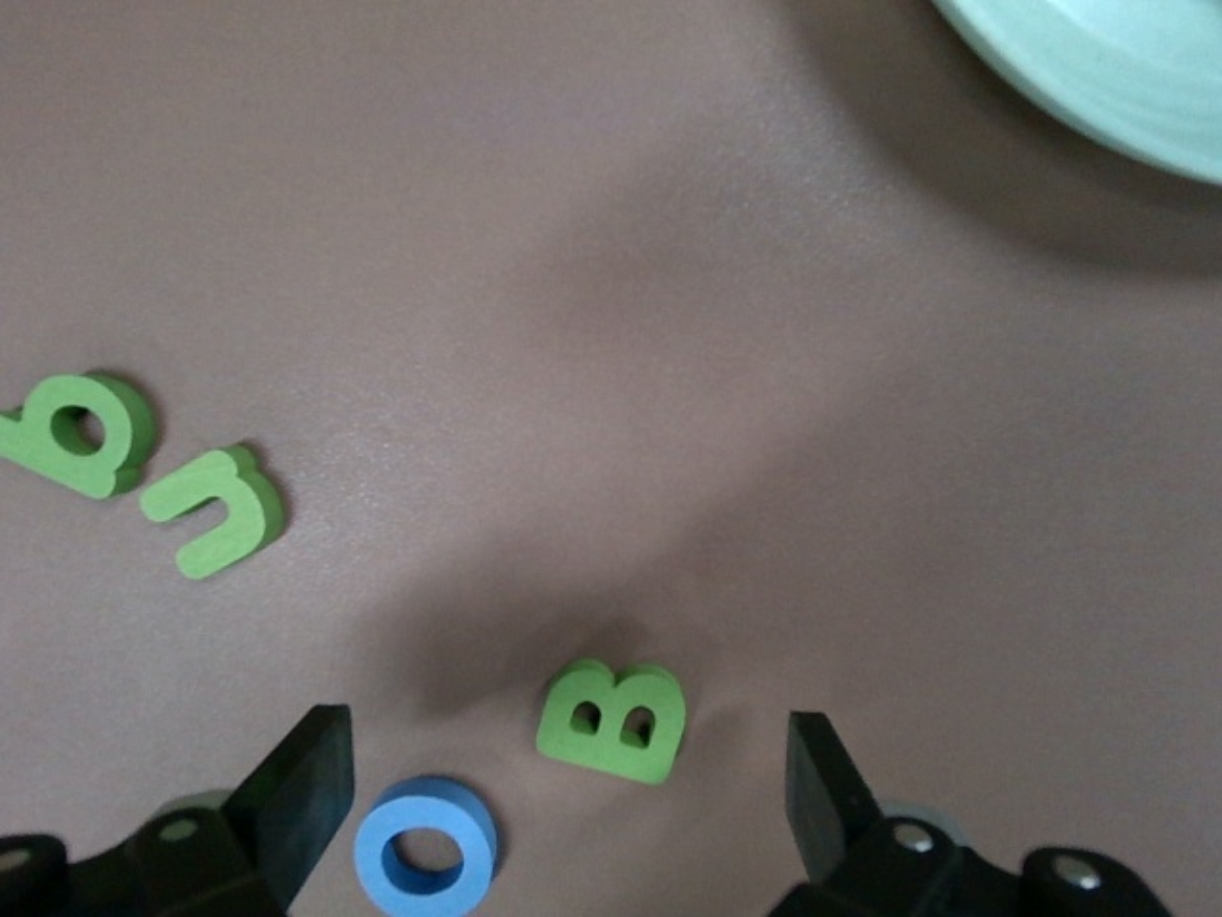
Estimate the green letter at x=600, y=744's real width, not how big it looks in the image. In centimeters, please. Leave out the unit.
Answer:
3.1
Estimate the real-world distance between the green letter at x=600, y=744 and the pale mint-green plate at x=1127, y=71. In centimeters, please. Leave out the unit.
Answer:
17.1
